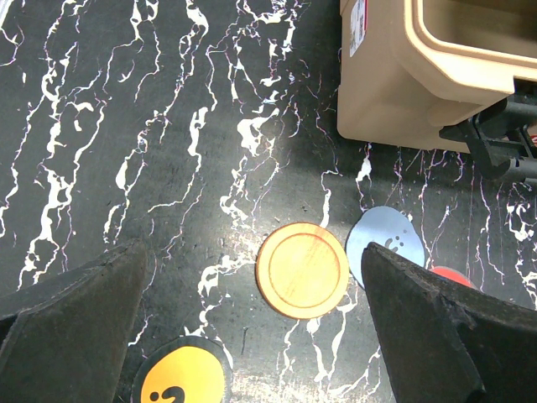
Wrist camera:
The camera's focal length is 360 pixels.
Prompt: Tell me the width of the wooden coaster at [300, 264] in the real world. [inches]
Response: 3.5 in

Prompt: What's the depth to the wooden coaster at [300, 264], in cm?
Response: About 34.2 cm from the camera.

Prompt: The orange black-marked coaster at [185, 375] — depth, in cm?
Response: 31.0 cm.

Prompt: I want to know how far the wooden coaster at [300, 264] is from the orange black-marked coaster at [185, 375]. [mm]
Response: About 141 mm, straight-line.

